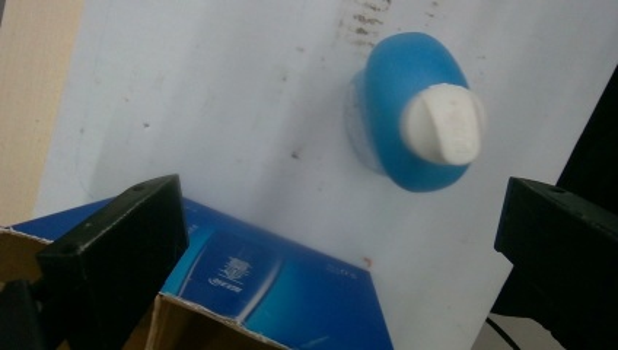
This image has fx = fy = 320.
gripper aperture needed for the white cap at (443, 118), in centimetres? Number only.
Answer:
3.2
